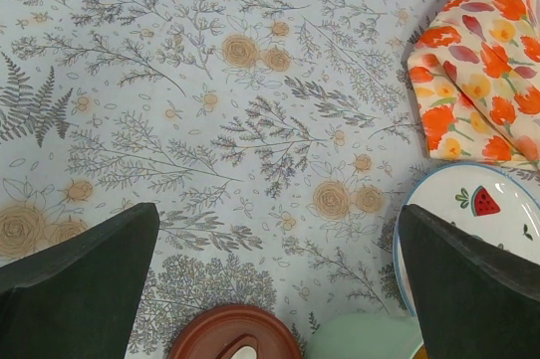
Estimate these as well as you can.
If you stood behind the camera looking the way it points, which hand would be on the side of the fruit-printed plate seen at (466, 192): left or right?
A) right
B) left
A

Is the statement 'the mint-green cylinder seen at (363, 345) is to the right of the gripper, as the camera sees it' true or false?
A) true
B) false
A

